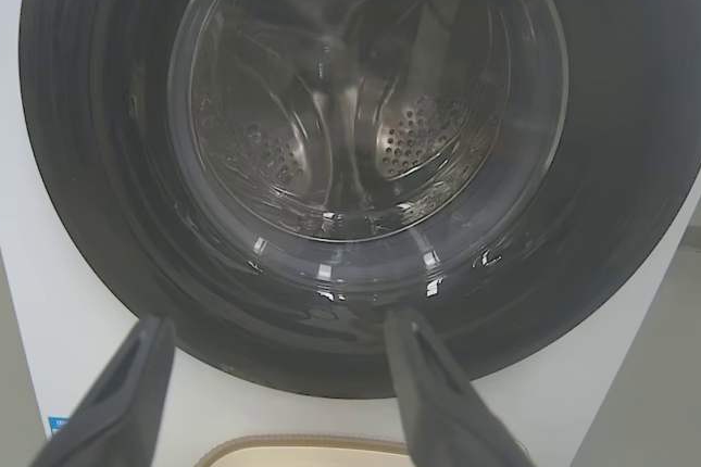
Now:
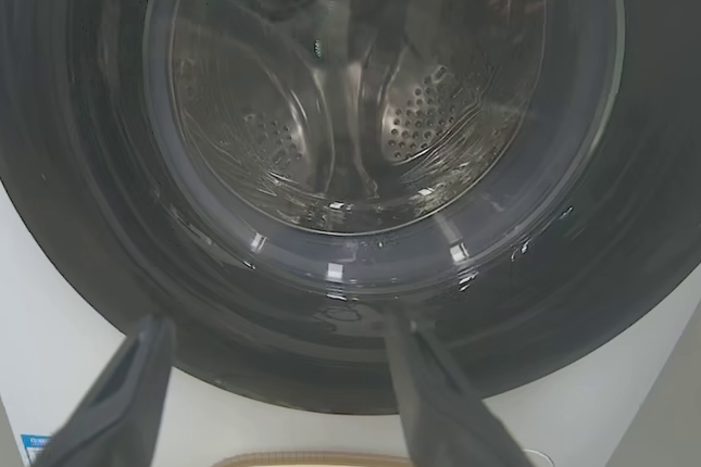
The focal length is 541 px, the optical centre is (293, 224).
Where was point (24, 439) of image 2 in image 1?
[50, 420]
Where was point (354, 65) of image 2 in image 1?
[351, 90]
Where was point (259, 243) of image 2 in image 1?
[261, 246]
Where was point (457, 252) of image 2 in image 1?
[429, 258]
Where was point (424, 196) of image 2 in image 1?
[406, 208]
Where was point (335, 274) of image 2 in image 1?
[324, 274]
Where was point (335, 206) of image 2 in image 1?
[328, 216]
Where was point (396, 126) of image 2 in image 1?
[389, 145]
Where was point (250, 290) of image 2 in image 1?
[254, 287]
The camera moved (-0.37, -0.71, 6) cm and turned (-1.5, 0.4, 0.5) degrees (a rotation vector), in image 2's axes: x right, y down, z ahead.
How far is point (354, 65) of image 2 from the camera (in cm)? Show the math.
Same point in image 1: (351, 90)
Lens distortion: small
With the camera's turn undone = (351, 90) rotated by (1.5, -0.4, -0.5) degrees = (346, 74)
Disparity in y = 74 - 65 = 9 px, too small to triangulate
Estimated depth ≈ 36.5 cm
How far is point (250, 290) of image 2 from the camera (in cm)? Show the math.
Same point in image 1: (254, 287)
Lens distortion: small
With the camera's turn undone = (254, 287) rotated by (1.5, -0.4, -0.5) degrees = (251, 273)
Disparity in y = 273 - 290 = -17 px
Pixels from centre = 273 - 224 = 49 px
Depth = (focal length × move down - pixels from centre × move ahead) / disparity = (541 × (-0.71) - 49 × 6) / (-17) = (-384.11 - 294) / (-17) = -678.11 / (-17) = 39.9 cm
